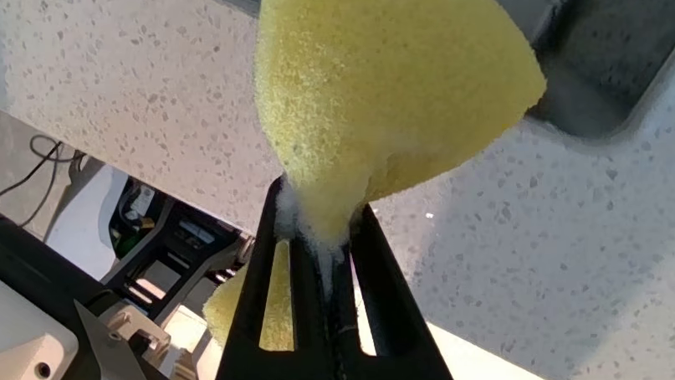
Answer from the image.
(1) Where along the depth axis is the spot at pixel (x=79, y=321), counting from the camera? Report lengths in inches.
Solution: roughly 14 in
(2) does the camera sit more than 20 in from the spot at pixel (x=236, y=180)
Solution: no
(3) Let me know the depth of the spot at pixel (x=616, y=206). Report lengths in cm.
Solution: roughly 23 cm
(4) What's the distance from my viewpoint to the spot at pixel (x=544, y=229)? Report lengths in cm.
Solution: roughly 24 cm
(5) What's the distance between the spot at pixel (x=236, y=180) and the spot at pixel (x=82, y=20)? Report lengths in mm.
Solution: roughly 109 mm
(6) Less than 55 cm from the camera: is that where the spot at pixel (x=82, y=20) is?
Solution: yes
